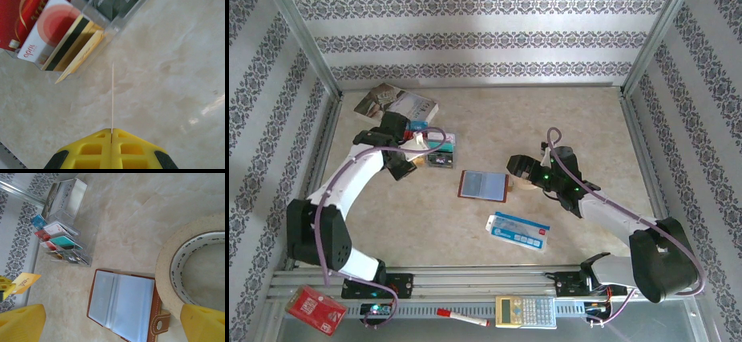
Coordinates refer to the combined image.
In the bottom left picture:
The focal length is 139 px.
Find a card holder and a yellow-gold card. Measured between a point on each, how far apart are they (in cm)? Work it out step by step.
Card holder: pixel (121, 308), depth ≈ 22.5 cm
Yellow-gold card: pixel (25, 280), depth ≈ 34.5 cm
Gap in the image plane ≈ 23.5 cm
Depth gap = 34.5 - 22.5 = 12.0 cm
Straight-line distance = √(gap in the image plane² + depth gap²) = √(23.5² + 12.0²) = 26.4 cm
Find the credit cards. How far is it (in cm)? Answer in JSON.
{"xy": [65, 241], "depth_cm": 32.8}
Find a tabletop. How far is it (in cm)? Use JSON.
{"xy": [140, 215], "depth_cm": 25.3}
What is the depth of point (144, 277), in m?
0.21
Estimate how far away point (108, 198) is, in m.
0.34
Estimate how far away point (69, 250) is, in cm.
31.8
